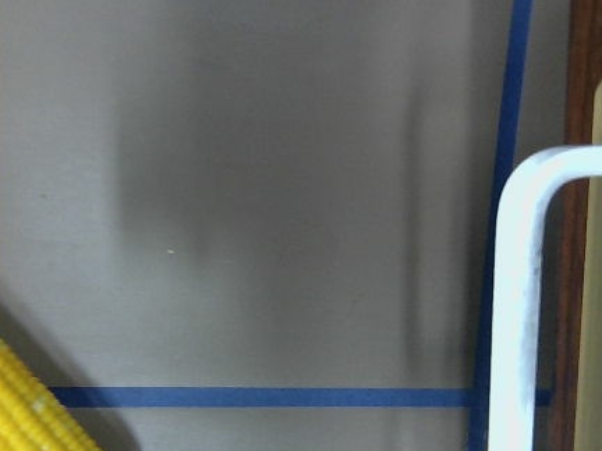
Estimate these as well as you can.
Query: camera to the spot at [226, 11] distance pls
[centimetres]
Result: about 28.7 centimetres
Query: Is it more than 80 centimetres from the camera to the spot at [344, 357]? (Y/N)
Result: N
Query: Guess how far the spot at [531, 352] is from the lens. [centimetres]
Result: about 17.0 centimetres
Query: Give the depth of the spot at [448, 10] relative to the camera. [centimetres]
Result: about 30.5 centimetres
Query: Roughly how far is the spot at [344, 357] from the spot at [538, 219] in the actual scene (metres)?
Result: about 0.173 metres
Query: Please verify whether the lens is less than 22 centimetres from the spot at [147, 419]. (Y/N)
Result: N
